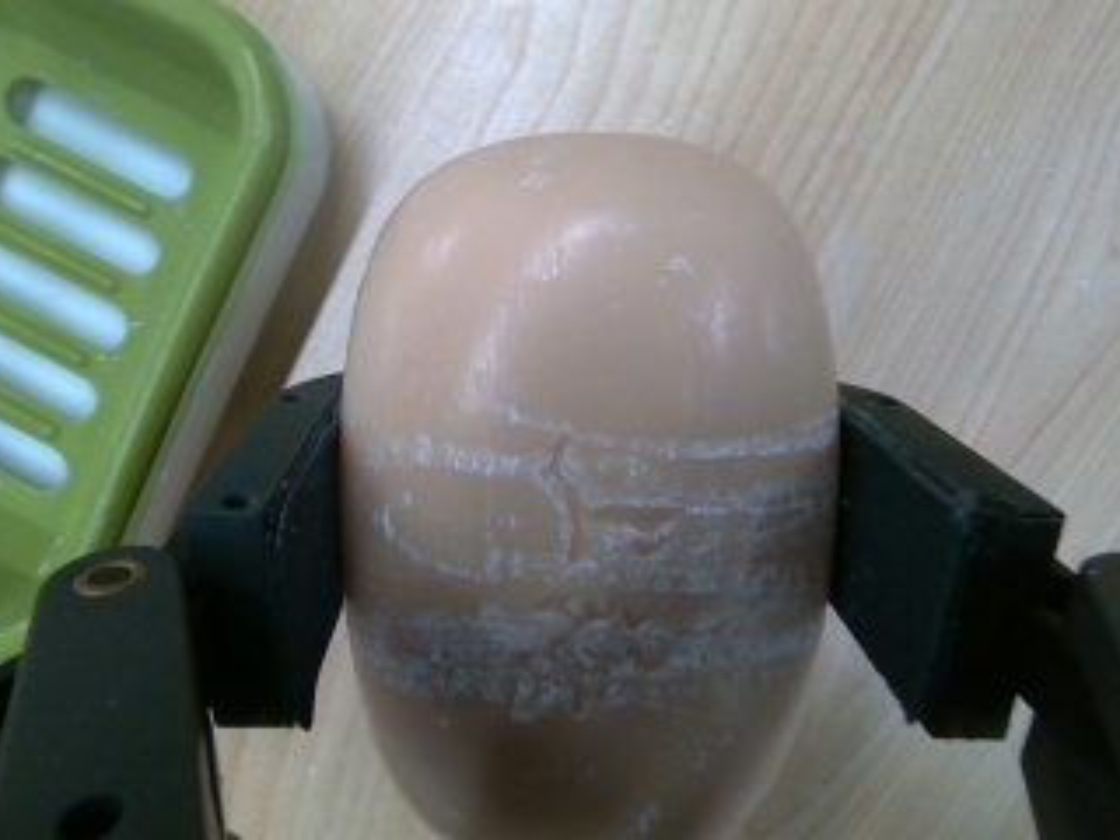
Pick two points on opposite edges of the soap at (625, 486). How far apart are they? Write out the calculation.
Physical span ≈ 4.7 cm
Opposite edges: (344, 486), (834, 486)
Span in pixels = 834 - 344 = 490 px
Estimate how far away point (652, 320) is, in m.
0.063
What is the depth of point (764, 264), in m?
0.067
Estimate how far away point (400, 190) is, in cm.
16.3
